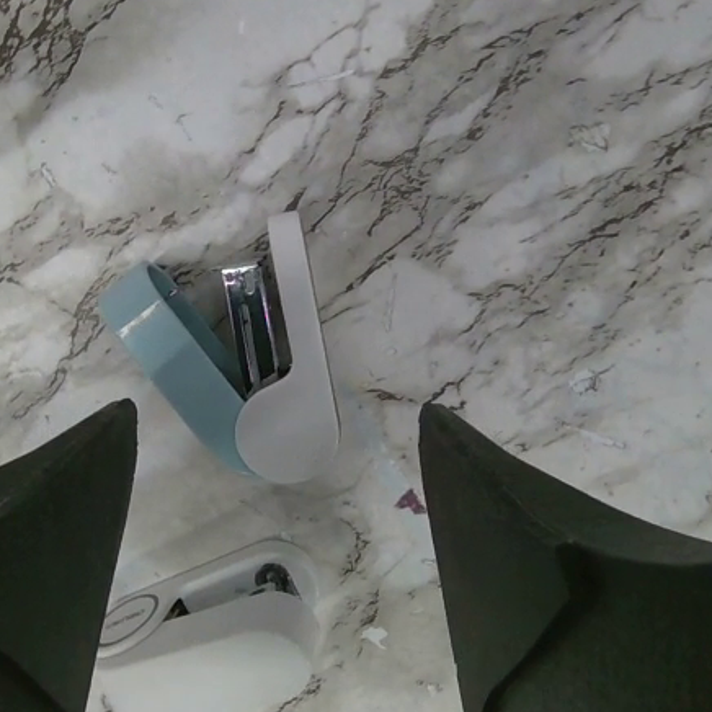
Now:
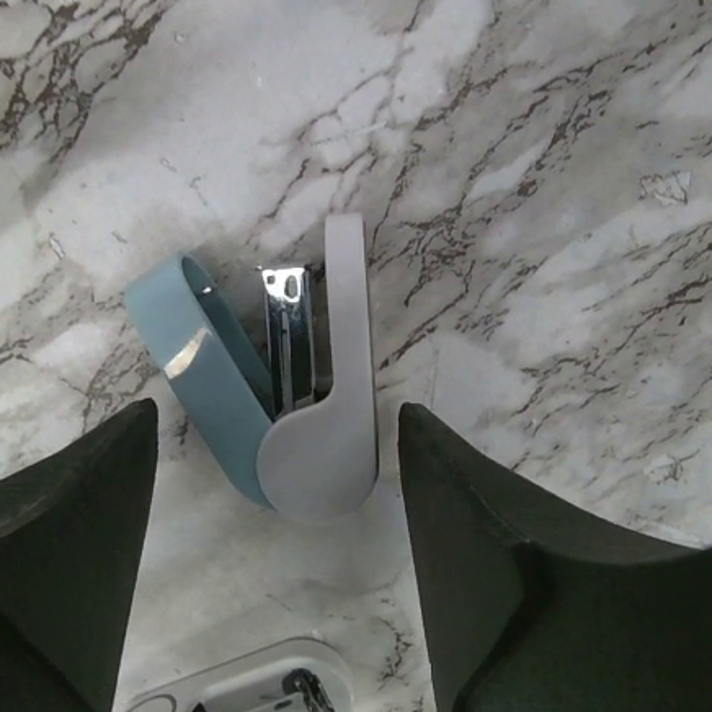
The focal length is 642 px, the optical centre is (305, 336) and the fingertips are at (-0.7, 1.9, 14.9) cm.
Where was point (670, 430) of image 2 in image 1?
[591, 347]
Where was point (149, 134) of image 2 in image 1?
[138, 72]
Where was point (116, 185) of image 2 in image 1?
[106, 119]
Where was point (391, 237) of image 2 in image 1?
[356, 174]
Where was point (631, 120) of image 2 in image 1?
[562, 76]
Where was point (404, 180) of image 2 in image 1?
[369, 123]
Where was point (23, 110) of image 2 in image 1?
[17, 45]
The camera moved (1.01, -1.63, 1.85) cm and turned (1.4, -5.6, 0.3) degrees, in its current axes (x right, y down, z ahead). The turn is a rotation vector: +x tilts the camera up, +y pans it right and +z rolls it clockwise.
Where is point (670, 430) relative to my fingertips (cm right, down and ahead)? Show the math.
In image 1: (591, 347)
Lens distortion: small
With the camera's turn undone = (591, 347) rotated by (-1.4, 5.6, -0.3) degrees = (670, 362)
Disparity in y = 362 - 430 = -68 px
Pixels from centre = 362 - 336 = 26 px
Depth = (focal length * move down - pixels from centre * move ahead) / disparity = (642 * (-1.63) - 26 * 1.85) / (-68) = (-1046.46 - 48.1) / (-68) = -1094.56 / (-68) = 16.1 cm
Right of the camera = (x - centre x) * depth / focal length = (670 - 305) * 16.1 / 642 = 9.2 cm
Down from the camera = (y - centre y) * depth / focal length = (430 - 336) * 16.1 / 642 = 2.4 cm
From the fingertips = (right, down, depth) - fingertips = (9.2, 2.4, 16.1) - (-0.7, 1.9, 14.9) = (9.9, 0.5, 1.2) cm
Between the fingers? no
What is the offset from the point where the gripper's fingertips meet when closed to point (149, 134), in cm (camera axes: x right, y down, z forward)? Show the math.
In image 1: (138, 72)
Lens distortion: small
With the camera's turn undone = (138, 72) rotated by (-1.4, 5.6, -0.3) degrees = (204, 96)
Disparity in x = 204 - 149 = 55 px
Pixels from centre = 204 - 305 = -101 px
Depth = (focal length * move right - pixels from centre * move ahead) / disparity = (642 * 1.01 - (-101) * 1.85) / 55 = (648.42 - (-186.85)) / 55 = 835.27 / 55 = 15.2 cm
Right of the camera = (x - centre x) * depth / focal length = (149 - 305) * 15.2 / 642 = -3.7 cm
Down from the camera = (y - centre y) * depth / focal length = (134 - 336) * 15.2 / 642 = -4.8 cm
From the fingertips = (right, down, depth) - fingertips = (-3.7, -4.8, 15.2) - (-0.7, 1.9, 14.9) = (-3.0, -6.7, 0.3) cm
Between the fingers? no
